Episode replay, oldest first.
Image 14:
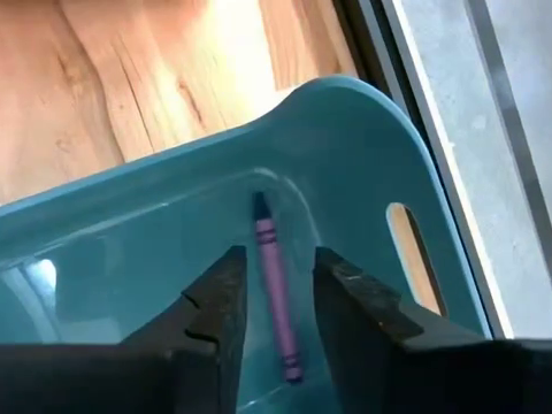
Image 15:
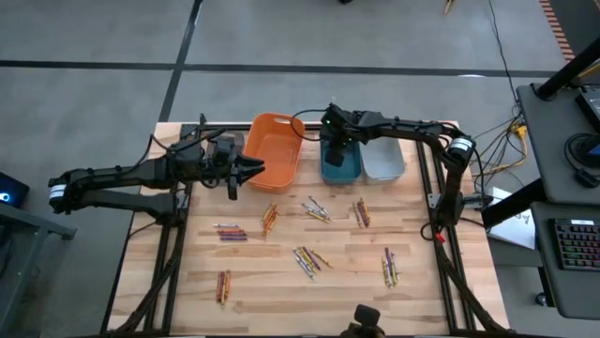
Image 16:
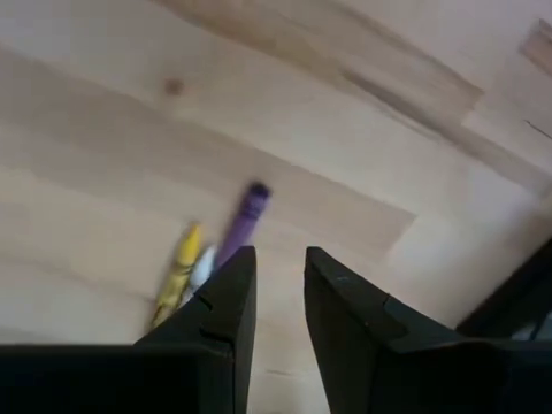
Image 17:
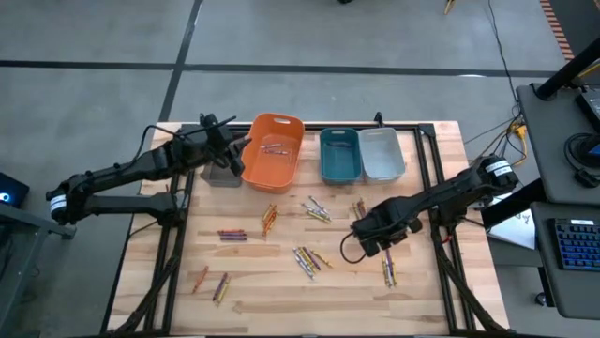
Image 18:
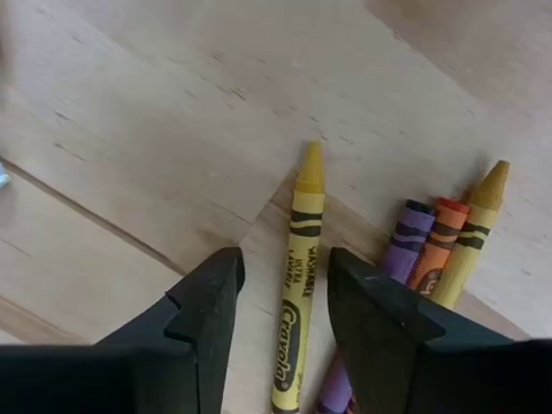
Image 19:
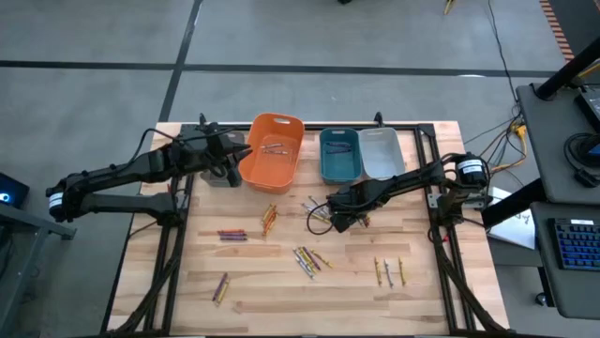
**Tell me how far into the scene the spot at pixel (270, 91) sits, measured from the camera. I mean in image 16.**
~13.7 cm

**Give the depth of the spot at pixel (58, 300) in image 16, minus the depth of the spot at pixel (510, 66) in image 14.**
-114.5 cm

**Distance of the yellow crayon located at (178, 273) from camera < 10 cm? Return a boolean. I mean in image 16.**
false

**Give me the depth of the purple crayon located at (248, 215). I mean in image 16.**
~16.0 cm

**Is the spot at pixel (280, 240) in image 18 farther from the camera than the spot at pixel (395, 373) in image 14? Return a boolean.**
true

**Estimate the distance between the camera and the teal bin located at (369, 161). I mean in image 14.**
~13.7 cm

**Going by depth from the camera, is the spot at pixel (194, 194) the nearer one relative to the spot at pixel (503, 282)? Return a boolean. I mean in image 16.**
true

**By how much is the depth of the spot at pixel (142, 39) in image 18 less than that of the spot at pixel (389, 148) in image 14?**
3.6 cm

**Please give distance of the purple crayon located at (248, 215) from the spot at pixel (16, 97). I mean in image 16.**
~9.6 cm

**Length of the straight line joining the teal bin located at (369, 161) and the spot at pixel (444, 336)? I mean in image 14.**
~8.3 cm

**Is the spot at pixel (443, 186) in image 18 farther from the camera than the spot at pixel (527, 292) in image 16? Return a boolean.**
false

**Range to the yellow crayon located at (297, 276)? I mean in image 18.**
~10.5 cm

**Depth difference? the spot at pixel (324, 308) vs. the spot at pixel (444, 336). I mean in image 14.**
~3.1 cm

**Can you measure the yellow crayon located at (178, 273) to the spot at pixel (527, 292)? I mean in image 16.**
~18.6 cm

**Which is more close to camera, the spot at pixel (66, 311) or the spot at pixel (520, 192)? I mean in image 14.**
the spot at pixel (66, 311)

